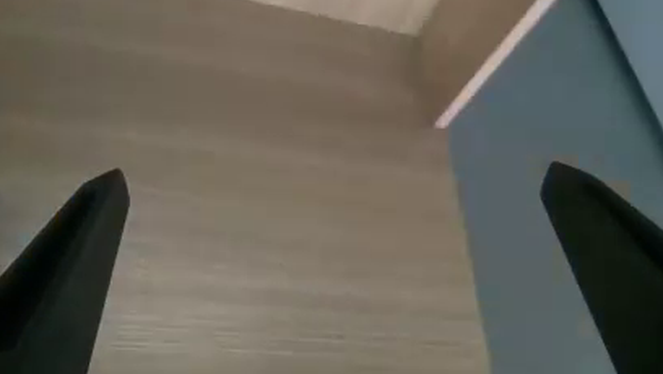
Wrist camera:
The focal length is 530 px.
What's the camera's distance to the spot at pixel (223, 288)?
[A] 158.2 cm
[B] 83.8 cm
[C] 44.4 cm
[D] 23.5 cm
C
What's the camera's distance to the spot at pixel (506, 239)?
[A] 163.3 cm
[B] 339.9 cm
A
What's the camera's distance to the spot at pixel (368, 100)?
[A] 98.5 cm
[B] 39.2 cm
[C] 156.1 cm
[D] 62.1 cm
D
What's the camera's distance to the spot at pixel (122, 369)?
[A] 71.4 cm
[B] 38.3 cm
B
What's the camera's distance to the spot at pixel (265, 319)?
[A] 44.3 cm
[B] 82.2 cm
A
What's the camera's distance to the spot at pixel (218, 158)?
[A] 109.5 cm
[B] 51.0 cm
B
